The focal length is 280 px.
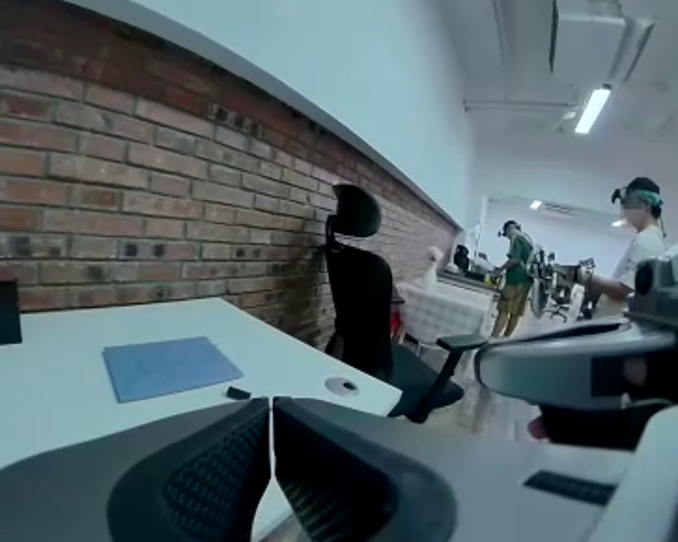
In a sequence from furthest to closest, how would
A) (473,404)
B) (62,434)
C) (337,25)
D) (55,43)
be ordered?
(473,404) > (337,25) > (55,43) > (62,434)

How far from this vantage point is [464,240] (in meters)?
4.874

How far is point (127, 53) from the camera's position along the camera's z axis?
42.4cm

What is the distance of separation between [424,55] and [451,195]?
5.383 ft

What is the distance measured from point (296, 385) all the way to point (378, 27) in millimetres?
1514

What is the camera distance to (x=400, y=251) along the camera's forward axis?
2340 millimetres

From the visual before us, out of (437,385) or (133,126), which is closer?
(133,126)

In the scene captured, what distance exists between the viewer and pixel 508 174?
4469mm

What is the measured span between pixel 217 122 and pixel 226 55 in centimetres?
19.8

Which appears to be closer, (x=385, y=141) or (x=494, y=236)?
(x=385, y=141)

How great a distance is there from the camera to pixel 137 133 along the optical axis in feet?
1.661

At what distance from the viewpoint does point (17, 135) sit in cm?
28.3

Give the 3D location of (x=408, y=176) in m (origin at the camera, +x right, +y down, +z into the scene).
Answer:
(0.440, -0.574, 1.730)

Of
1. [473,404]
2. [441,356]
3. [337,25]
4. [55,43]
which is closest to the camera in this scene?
[55,43]

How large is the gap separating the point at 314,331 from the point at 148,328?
98.2 centimetres

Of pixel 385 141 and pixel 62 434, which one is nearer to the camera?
pixel 62 434

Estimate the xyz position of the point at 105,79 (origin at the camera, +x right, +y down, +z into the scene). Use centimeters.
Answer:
(-48.4, -43.1, 40.3)

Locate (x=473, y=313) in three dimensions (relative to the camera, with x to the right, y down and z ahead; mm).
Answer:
(799, 246, 1670)

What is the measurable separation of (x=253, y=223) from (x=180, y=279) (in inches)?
12.47

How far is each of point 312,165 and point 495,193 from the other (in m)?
4.539

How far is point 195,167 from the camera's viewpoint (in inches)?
26.28

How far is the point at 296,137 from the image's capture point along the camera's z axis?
0.994m

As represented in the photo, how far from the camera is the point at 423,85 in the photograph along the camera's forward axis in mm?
1753
